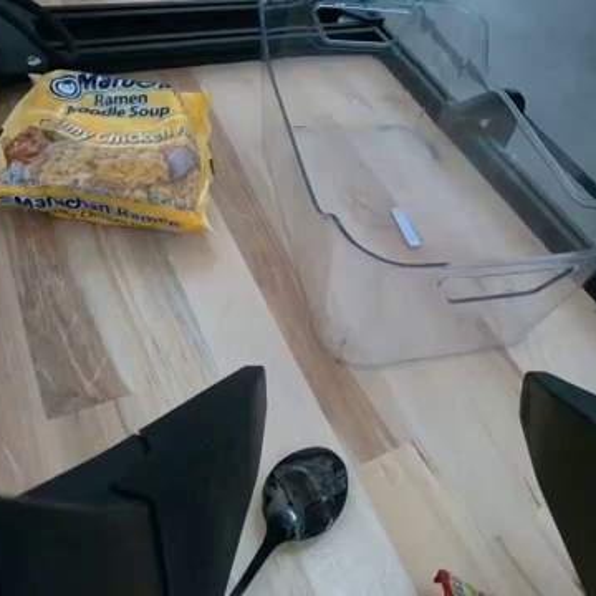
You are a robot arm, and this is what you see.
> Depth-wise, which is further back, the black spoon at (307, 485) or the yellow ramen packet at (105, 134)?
I'd go with the yellow ramen packet.
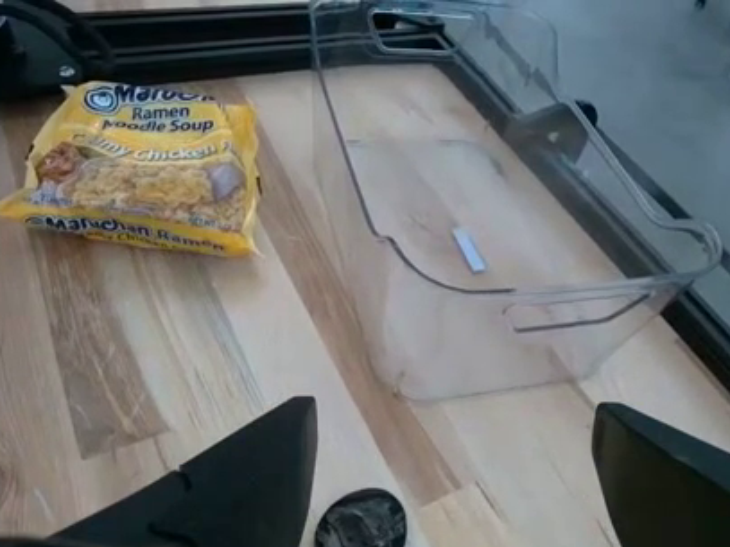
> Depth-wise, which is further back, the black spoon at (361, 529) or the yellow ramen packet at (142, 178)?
I'd go with the yellow ramen packet.
